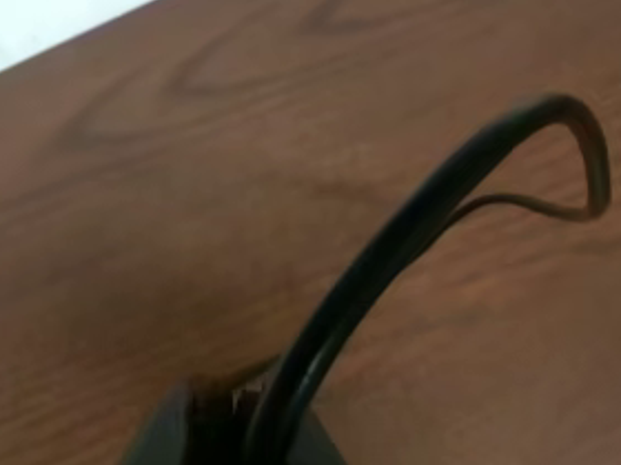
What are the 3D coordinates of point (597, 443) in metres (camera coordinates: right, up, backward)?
(0.135, -0.099, -0.366)

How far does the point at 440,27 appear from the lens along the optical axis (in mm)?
512

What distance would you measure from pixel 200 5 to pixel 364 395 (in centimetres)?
33.2

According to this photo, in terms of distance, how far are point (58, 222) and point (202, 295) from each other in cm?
11.9

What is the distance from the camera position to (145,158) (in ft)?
1.592

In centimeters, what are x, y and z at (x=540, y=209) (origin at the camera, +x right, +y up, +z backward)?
(13.0, 1.4, -43.0)

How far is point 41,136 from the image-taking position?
506mm

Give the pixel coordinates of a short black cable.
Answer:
(429, 184)

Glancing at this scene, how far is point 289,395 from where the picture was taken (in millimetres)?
82

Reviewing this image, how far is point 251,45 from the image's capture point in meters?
0.527

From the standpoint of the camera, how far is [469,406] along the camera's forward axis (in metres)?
0.381

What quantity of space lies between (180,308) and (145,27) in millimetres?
249

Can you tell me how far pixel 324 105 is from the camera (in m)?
0.489

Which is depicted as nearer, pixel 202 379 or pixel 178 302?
pixel 202 379

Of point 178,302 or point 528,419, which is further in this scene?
point 178,302

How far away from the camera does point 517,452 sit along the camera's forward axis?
14.46 inches

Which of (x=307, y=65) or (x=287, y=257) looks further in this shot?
(x=307, y=65)

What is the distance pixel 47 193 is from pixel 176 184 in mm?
92
